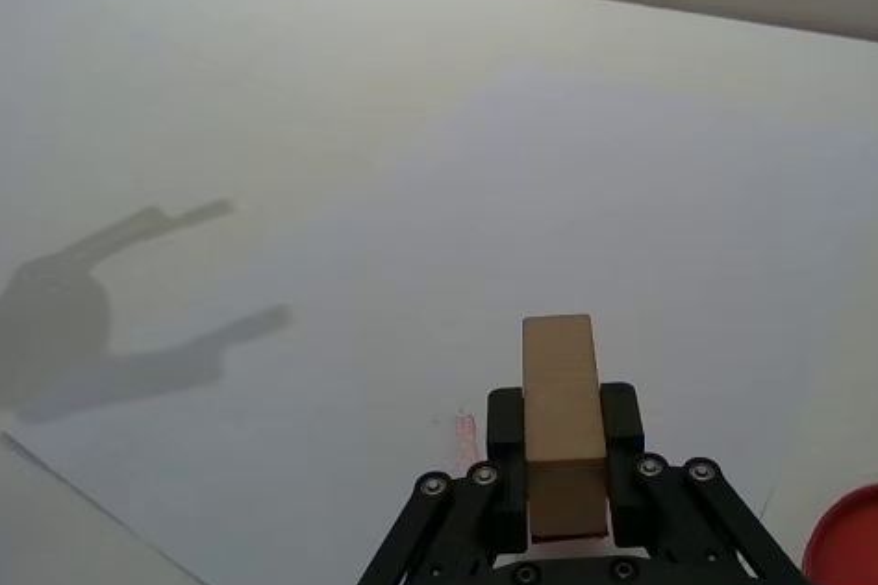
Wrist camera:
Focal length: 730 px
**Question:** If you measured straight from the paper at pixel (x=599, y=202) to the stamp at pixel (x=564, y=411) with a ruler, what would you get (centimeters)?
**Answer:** Roughly 15.0 cm in a straight line.

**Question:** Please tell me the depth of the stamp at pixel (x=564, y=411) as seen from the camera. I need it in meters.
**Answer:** Close to 0.166 m.

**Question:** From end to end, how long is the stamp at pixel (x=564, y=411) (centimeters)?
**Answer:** Best guess, 5.2 cm.

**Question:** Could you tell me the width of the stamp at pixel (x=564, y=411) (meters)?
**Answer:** Something like 0.017 m.

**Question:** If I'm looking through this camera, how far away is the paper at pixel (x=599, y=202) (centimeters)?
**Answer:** It's about 30.6 cm away.

